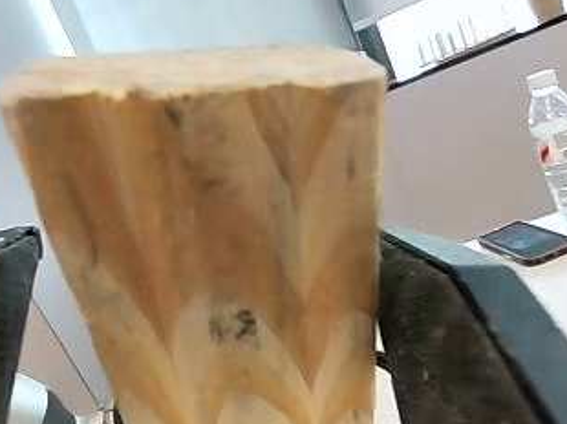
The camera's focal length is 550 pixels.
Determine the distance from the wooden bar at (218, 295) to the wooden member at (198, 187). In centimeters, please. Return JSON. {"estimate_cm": 1.6}
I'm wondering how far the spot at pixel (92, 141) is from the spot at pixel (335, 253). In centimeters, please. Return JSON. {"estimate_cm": 3.6}
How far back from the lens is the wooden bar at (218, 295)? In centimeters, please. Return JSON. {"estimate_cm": 7.5}
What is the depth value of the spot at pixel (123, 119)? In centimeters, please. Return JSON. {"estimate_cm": 6.4}
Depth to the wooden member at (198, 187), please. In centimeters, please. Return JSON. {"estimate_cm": 6.8}
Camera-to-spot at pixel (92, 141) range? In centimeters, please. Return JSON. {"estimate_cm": 6.5}
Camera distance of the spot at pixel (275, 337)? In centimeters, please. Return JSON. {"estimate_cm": 8.0}
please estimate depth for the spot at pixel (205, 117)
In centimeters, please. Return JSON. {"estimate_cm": 6.5}
